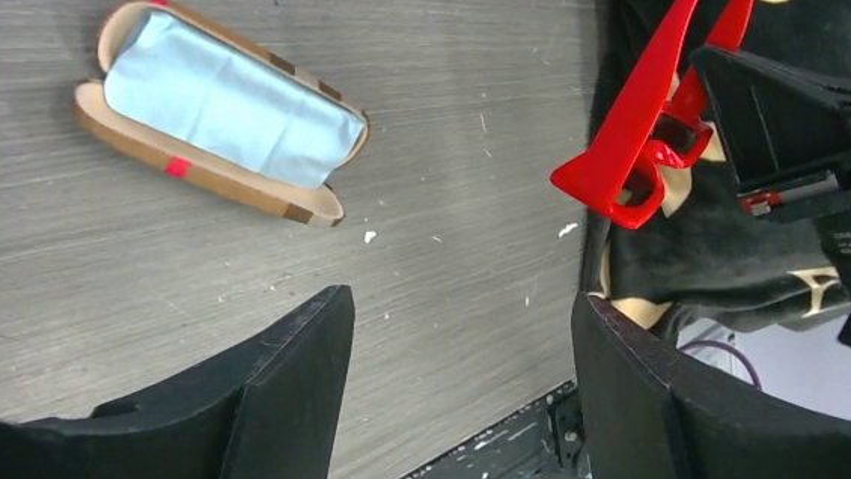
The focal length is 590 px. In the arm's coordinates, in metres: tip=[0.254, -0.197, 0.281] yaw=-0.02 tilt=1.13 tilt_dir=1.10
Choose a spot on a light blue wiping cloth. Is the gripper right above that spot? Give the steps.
Light blue wiping cloth: pixel (178, 82)
Going straight down, the gripper lands at: (157, 280)
Offset right in the image ≈ -0.002 m
Offset up in the image ≈ 0.112 m
Image right, in the arm's axes = (cos(yaw), sin(yaw)) = (cos(-0.02), sin(-0.02)) = (1.000, -0.020)
Image up, in the arm's axes = (-sin(yaw), cos(yaw)) = (0.020, 1.000)
Move = offset right · image right + offset up · image up = -0.002 · (1.000, -0.020) + 0.112 · (0.020, 1.000) = (0.000, 0.112) m
New position = tip + move = (0.254, -0.197) + (0.000, 0.112) = (0.254, -0.085) m
Length of the move = √(0.000² + 0.112²) = 0.112 m
Lined up (within 0.02 m)? 0.112 ≥ 0.02, so no
